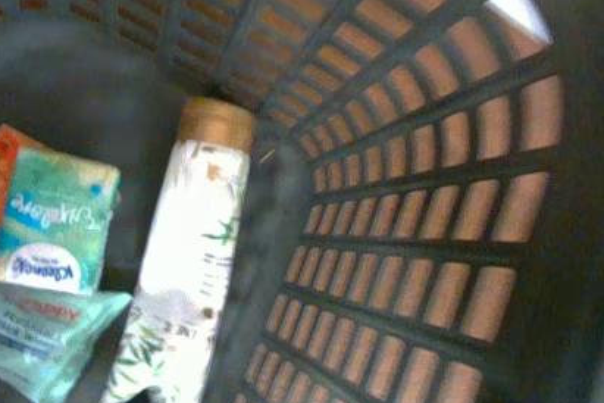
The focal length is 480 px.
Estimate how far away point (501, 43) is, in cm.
17.9
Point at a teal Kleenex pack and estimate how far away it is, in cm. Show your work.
Position in the image: (62, 188)
Opposite edges: (42, 287), (69, 156)
Size in the image = √((69 - 42)² + (287 - 156)²) = 134 px
Real size ≈ 7.1 cm
Depth = focal length · real size / size in the image = 480 · 7.1 / 134 = 25.4 cm
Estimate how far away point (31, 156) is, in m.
0.248
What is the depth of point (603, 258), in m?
0.134
